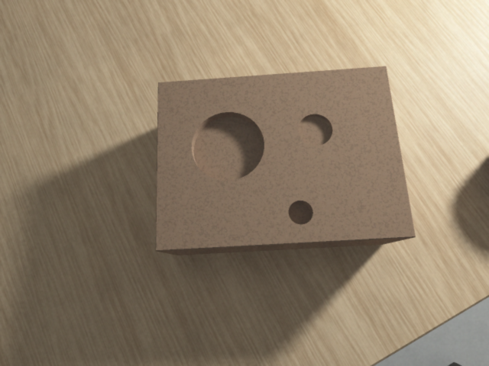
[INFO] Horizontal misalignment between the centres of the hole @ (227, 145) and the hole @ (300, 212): 7 cm
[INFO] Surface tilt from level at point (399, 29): 0 degrees
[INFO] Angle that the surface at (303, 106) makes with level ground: 0 degrees
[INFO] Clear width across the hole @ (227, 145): 5 cm
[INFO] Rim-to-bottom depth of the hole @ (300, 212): 1 cm
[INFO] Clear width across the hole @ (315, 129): 2 cm
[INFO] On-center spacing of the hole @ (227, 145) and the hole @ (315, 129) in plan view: 6 cm
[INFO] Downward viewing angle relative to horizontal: 75 degrees
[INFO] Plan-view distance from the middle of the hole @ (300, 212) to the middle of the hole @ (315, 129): 6 cm
